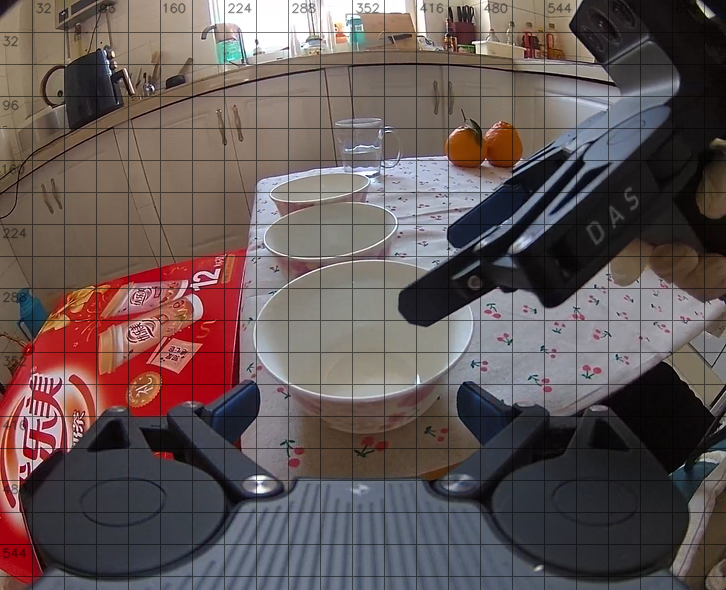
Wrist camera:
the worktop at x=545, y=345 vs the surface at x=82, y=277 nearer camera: The worktop at x=545, y=345.
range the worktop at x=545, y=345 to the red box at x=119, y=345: 39 cm.
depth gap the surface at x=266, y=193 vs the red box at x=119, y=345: 24 cm.
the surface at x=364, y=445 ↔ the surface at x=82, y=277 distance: 164 cm.
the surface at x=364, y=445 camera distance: 17 cm.
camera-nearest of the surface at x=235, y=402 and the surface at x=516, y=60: The surface at x=235, y=402.
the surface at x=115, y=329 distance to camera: 31 cm.
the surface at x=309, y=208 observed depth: 30 cm.
